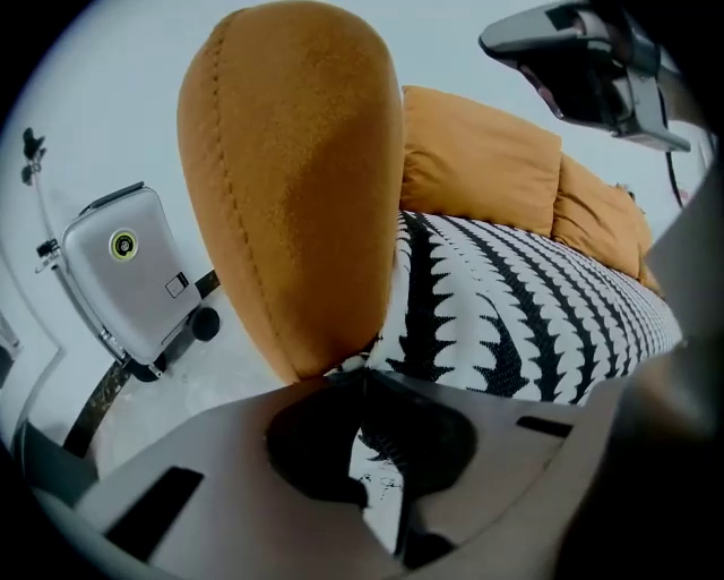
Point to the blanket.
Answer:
(532, 305)

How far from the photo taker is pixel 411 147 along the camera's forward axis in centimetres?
35.8

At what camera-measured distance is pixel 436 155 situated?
0.343 metres

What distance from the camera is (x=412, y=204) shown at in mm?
417

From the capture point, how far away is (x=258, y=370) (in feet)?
1.453

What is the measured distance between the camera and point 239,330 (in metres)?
0.560

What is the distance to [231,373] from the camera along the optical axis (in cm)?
42.4

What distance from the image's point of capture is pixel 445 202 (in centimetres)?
38.3

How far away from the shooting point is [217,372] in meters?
0.418

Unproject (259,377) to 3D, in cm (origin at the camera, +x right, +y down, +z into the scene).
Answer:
(-29.8, 25.5, 42.7)

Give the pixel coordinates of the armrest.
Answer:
(295, 192)
